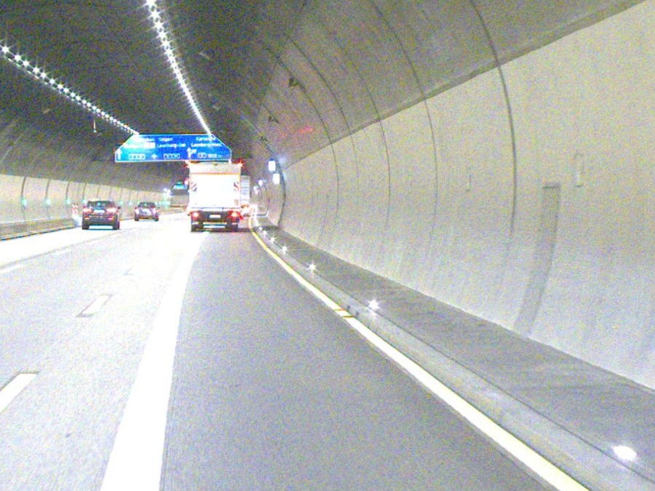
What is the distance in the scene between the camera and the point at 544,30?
87.0 ft

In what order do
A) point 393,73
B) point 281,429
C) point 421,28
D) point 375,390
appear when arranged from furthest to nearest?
point 393,73, point 421,28, point 375,390, point 281,429

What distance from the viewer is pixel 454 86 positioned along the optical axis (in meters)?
37.1

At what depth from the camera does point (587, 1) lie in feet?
76.1

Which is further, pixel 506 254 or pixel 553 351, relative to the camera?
pixel 506 254

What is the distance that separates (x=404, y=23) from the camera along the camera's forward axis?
39601 mm

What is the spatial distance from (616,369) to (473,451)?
6098 mm

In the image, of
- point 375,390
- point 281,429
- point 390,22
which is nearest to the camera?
point 281,429

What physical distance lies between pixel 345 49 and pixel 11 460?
127 ft

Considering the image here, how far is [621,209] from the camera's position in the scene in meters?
23.0

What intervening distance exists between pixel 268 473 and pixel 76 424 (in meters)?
2.83

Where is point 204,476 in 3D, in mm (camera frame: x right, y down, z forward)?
(-681, 1262, 13730)

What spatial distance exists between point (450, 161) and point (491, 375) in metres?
19.6

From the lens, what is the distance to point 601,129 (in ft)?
79.0

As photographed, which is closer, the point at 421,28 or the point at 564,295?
the point at 564,295

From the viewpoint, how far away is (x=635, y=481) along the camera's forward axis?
13.2m

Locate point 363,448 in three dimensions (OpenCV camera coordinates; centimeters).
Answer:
(22, 123, 1527)

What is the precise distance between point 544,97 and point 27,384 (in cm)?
967

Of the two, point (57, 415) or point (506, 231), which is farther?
point (506, 231)

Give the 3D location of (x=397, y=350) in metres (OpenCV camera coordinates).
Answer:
(0.72, 1.07, 25.53)

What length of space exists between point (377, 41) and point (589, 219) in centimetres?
2079

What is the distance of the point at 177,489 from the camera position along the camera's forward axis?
1309 cm

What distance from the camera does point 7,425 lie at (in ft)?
54.2
